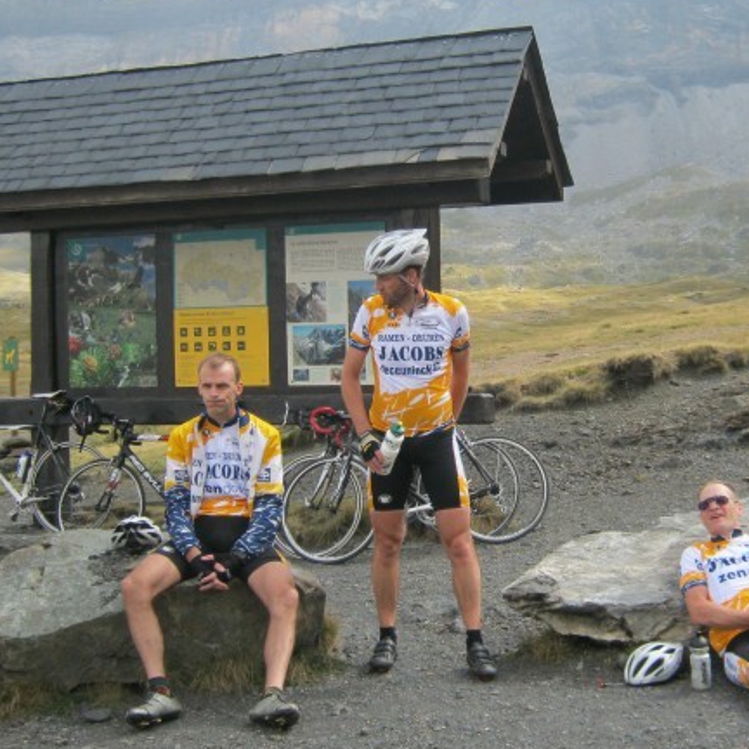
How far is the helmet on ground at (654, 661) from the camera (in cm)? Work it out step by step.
Edges: (625, 664), (684, 663)
Physical size: about 31.0 cm
Size in pixels = sqrt((684 - 625)^2 + (664 - 663)^2) = 59 px
Focal length: about 1090 px
Depth = focal length * physical size / size in pixels = 1090 * 31.0 / 59 = 572.7 cm
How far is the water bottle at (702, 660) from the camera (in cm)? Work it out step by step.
Edges: (698, 630), (701, 690)
Physical size: about 30.7 cm
Size in pixels = sqrt((701 - 698)^2 + (690 - 630)^2) = 60 px
Depth = focal length * physical size / size in pixels = 1090 * 30.7 / 60 = 557.7 cm
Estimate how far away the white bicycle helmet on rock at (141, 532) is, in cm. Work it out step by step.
Edges: (111, 537), (164, 537)
Physical size: about 30.6 cm
Size in pixels = 164 - 111 = 53 px
Depth = focal length * physical size / size in pixels = 1090 * 30.6 / 53 = 629.3 cm
